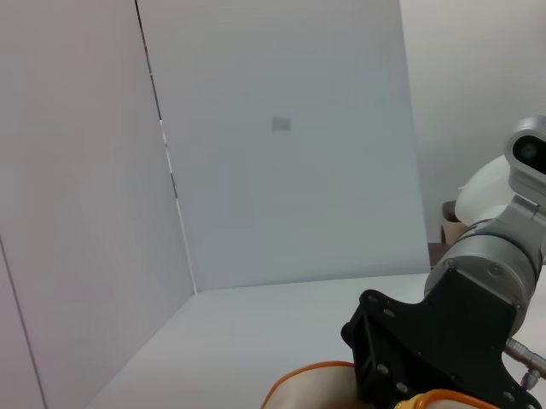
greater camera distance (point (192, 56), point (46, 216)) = Point (192, 56).
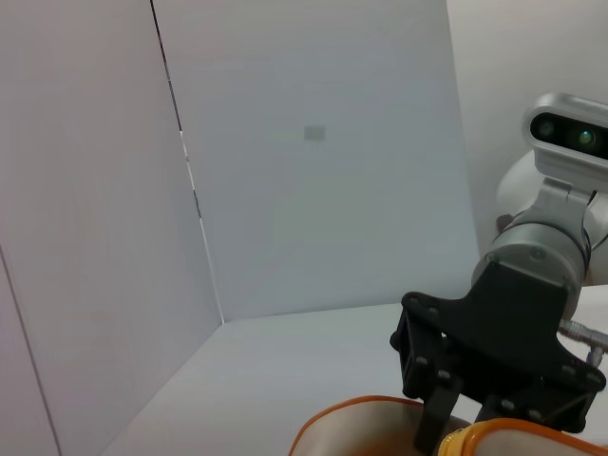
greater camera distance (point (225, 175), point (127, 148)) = Point (225, 175).
